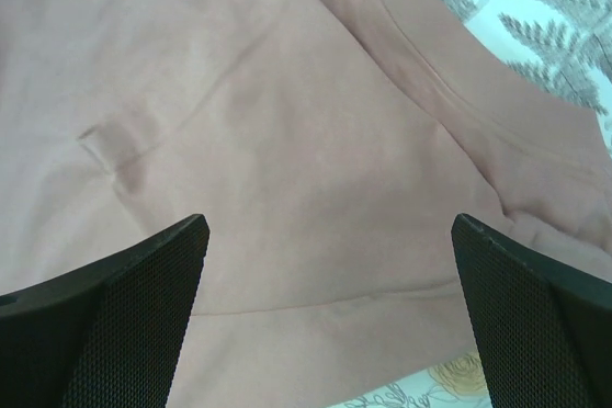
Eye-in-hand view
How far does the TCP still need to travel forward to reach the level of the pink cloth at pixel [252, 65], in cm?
About 10.6 centimetres.

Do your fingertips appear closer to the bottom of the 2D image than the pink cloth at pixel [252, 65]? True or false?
True.

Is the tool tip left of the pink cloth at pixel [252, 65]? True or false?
False.

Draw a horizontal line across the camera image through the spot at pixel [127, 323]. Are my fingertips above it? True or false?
True.

